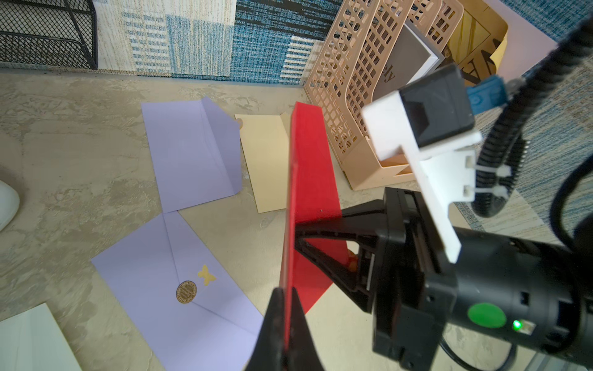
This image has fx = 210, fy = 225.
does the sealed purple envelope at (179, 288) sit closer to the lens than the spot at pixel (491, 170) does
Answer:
no
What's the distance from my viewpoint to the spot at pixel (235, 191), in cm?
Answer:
Roughly 36.2 centimetres from the viewpoint.
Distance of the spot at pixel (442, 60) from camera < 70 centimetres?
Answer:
yes
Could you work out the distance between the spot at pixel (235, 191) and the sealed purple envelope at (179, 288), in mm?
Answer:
It comes to 155 millimetres.
